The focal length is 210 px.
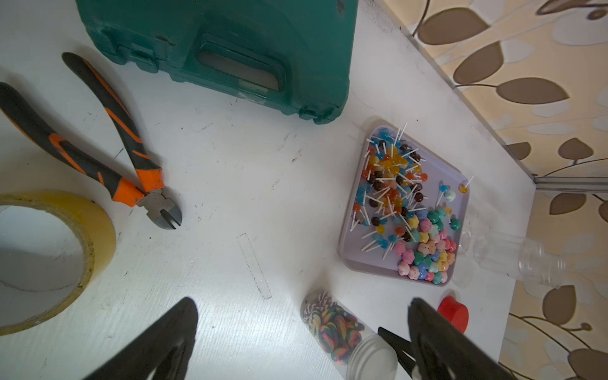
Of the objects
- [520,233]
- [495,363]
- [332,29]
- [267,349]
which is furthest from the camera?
[520,233]

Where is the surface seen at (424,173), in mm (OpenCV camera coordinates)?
(231, -28, 406)

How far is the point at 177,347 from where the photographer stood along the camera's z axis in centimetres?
8.1

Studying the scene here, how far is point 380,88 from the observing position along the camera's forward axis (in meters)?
0.349

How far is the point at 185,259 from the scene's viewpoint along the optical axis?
233 mm

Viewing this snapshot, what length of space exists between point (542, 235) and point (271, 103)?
914 millimetres

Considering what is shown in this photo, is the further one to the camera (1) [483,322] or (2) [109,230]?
(1) [483,322]

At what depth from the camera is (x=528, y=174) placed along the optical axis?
0.665m

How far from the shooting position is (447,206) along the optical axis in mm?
434

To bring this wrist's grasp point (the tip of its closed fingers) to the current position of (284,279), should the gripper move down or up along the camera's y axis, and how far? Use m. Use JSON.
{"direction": "down", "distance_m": 0.063}

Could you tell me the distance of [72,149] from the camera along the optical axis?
0.175 meters

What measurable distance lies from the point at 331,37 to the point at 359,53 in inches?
4.26

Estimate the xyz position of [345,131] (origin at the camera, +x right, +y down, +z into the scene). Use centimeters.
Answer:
(6.3, -8.2, 32.1)

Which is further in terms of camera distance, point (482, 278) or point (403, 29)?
point (482, 278)

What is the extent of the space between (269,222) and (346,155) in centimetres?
14.9

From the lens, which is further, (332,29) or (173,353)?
(332,29)

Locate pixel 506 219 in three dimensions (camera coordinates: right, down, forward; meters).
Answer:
(0.557, 0.078, 0.581)

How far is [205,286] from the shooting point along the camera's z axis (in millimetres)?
243

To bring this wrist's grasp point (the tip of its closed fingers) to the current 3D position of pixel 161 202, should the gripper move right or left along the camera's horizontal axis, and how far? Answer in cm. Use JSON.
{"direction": "left", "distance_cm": 13.9}

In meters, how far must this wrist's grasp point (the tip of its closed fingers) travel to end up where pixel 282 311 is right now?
0.223

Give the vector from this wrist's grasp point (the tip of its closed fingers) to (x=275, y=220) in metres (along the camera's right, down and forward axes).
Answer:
(-0.037, -0.012, 0.182)

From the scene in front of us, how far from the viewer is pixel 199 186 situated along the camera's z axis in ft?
0.772

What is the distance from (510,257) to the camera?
399 mm

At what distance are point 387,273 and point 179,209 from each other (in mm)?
331

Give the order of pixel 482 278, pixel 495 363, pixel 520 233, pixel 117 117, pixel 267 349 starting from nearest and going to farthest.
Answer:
pixel 495 363, pixel 117 117, pixel 267 349, pixel 482 278, pixel 520 233

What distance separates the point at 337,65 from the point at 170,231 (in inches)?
9.97

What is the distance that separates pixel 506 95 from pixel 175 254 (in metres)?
0.661
